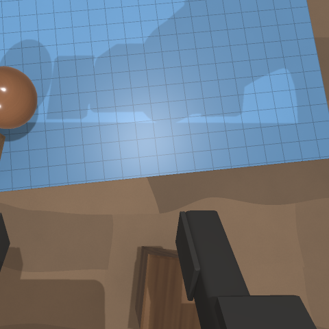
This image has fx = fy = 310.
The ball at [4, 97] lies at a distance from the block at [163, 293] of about 0.14m.
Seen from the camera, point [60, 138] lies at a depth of 0.21m.
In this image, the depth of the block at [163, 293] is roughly 0.17m.
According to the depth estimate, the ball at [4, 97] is 0.17m from the camera.
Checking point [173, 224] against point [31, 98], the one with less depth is point [31, 98].
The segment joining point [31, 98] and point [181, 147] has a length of 0.11m.
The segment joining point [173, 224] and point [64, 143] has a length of 0.09m.
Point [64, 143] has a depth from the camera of 0.21m.
